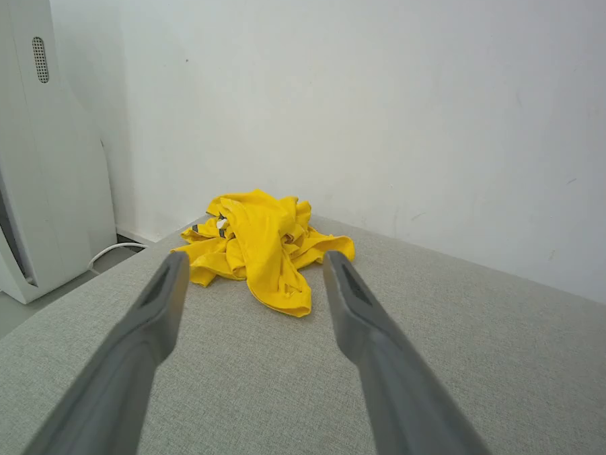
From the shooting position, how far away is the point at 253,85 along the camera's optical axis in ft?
2.200

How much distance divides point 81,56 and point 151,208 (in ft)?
1.505

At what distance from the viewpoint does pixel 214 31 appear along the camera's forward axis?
64.7 centimetres

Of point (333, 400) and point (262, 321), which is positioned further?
point (262, 321)

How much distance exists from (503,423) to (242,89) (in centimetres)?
67.0

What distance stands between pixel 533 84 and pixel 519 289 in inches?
12.30

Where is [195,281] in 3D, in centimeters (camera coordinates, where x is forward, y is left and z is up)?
(34.7, 11.6, -5.9)

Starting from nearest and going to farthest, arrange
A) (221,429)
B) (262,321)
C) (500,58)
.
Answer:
(221,429) → (262,321) → (500,58)

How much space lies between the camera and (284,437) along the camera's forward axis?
0.228 meters

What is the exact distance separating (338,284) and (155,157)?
0.900 m

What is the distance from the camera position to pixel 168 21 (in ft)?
2.205

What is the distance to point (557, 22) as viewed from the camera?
0.470 meters

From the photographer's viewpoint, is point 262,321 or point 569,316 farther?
point 569,316

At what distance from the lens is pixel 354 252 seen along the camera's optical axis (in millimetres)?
416

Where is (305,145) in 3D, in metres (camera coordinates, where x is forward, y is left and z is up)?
(0.689, -0.004, 0.171)

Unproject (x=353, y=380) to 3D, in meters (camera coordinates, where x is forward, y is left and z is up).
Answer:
(0.269, -0.038, -0.120)

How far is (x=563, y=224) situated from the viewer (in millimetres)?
578

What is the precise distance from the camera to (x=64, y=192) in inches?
29.48

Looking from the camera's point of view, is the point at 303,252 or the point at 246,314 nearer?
the point at 246,314

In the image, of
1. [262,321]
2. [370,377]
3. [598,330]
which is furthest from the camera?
[598,330]

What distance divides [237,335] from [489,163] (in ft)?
1.672

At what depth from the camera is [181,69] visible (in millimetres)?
714

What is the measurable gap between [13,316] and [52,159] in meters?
0.407
